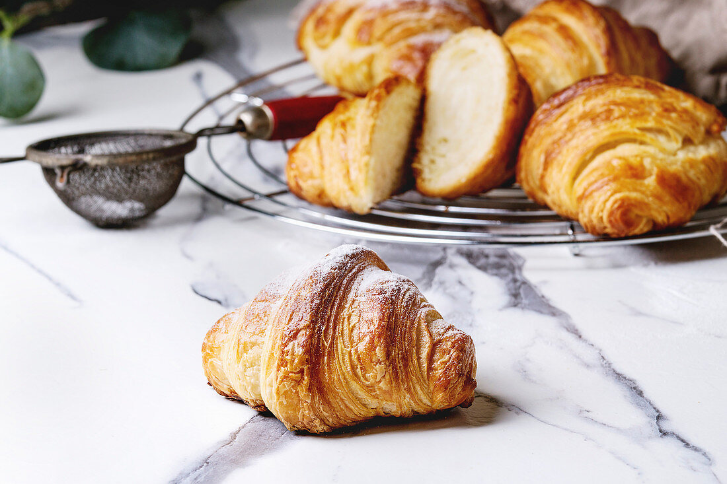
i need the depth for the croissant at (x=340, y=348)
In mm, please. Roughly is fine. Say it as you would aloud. four hundred twenty-one millimetres
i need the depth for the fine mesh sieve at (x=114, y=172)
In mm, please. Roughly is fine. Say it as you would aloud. five hundred seventy-six millimetres
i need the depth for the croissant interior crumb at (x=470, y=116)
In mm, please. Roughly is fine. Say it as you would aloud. six hundred six millimetres
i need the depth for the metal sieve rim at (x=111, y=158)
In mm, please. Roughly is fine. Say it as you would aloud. five hundred sixty-eight millimetres
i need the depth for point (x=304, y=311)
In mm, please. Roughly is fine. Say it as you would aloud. four hundred twenty-two millimetres
